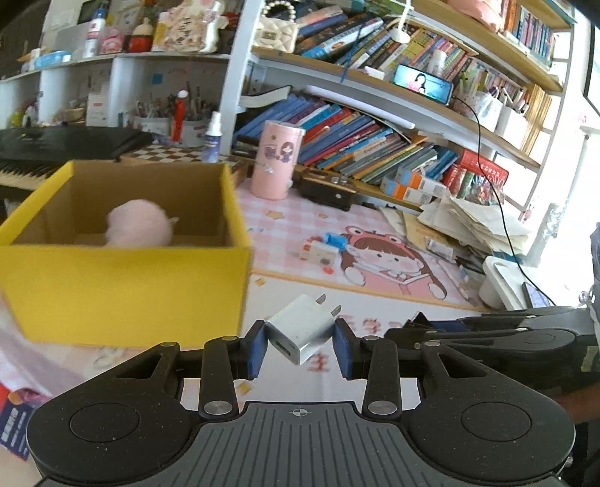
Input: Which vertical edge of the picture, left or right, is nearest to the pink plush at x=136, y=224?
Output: left
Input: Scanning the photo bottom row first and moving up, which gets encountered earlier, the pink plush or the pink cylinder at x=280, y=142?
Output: the pink plush
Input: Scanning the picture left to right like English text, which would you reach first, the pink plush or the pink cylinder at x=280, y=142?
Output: the pink plush
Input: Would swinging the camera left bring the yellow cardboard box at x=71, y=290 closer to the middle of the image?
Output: yes
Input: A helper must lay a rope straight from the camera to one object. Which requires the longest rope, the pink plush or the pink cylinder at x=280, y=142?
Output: the pink cylinder
